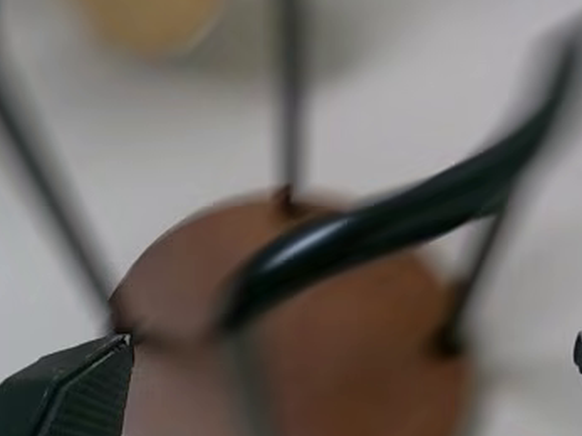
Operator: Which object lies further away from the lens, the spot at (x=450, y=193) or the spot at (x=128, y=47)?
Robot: It would be the spot at (x=128, y=47).
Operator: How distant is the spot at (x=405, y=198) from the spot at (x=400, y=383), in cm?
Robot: About 11.7 cm, straight-line.
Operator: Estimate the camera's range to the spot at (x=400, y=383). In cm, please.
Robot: 18.6 cm.
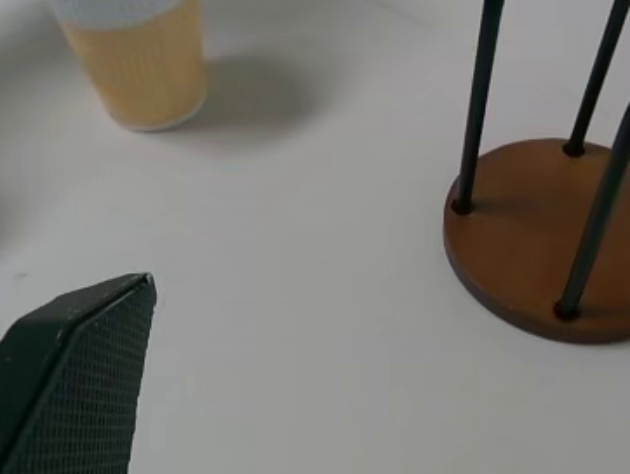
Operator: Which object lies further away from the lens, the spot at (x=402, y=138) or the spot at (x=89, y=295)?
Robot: It would be the spot at (x=402, y=138).
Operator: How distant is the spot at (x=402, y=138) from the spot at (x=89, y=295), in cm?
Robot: About 26.5 cm, straight-line.
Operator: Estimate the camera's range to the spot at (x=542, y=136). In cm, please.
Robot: 33.1 cm.
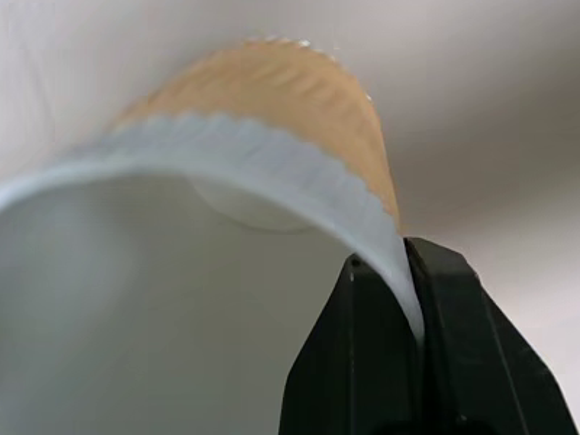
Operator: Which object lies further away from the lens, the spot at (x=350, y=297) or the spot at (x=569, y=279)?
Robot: It would be the spot at (x=569, y=279).
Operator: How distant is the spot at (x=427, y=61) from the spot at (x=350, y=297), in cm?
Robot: About 18.5 cm, straight-line.
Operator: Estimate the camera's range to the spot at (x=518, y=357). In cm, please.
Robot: 6.3 cm.
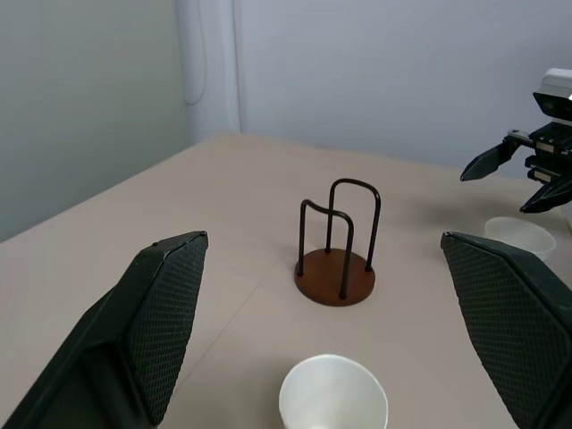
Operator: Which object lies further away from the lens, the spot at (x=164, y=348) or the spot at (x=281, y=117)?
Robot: It would be the spot at (x=281, y=117).
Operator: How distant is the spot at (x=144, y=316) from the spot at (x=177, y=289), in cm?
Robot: About 1.6 cm, straight-line.
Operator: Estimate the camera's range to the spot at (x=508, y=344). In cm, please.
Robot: 7.2 cm.
